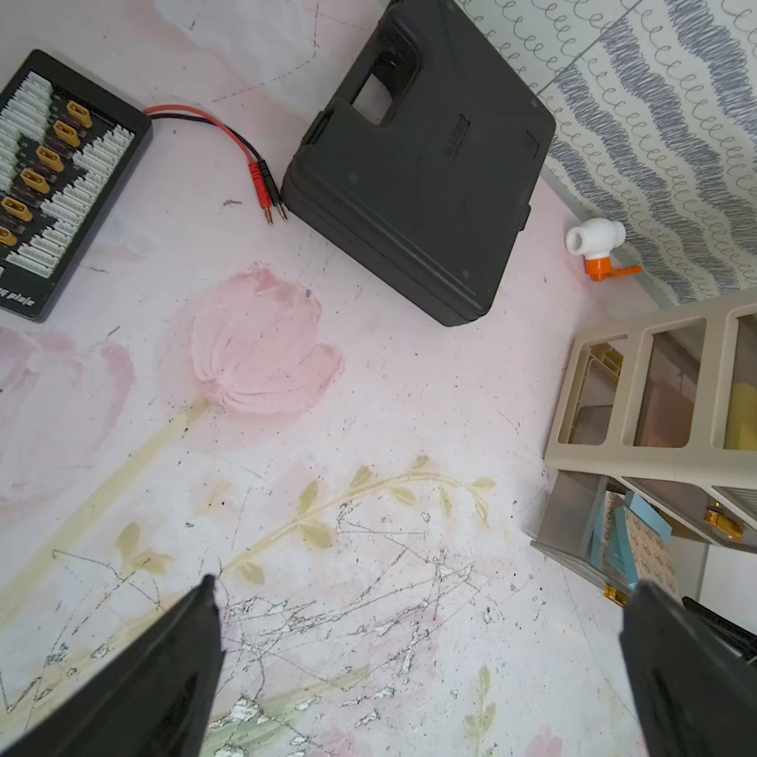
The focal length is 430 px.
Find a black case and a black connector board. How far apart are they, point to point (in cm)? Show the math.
Black case: at (413, 187), depth ≈ 32.9 cm
Black connector board: at (0, 227), depth ≈ 23.8 cm
Gap in the image plane ≈ 23.6 cm
Depth gap = 32.9 − 23.8 = 9.1 cm
Straight-line distance = √(gap in the image plane² + depth gap²) = √(23.6² + 9.1²) = 25.3 cm
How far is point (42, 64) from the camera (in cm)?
25.7
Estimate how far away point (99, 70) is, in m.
0.288
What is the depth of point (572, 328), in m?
0.504
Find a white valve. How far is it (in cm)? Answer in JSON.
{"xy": [593, 238], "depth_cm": 49.1}
